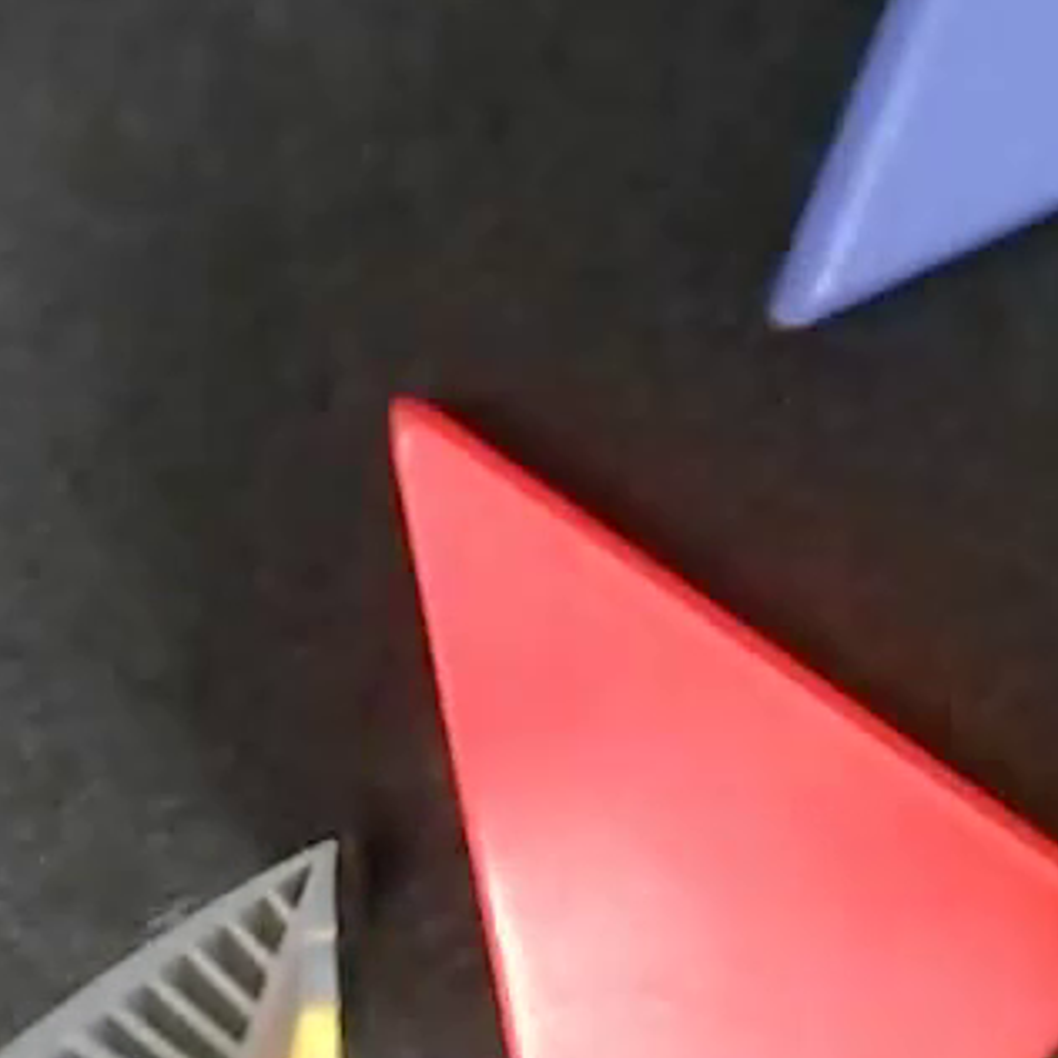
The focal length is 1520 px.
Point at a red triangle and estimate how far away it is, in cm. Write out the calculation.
Position in the image: (785, 955)
Endpoints: (490, 943), (1043, 837)
Size in the image = √((1043 - 490)² + (943 - 837)²) = 563 px
Real size ≈ 4.1 cm
Distance = focal length × real size / size in the image = 1520 × 4.1 / 563 = 11.1 cm
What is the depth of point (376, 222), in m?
0.10
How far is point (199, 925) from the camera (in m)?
0.11
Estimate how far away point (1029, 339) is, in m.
0.10
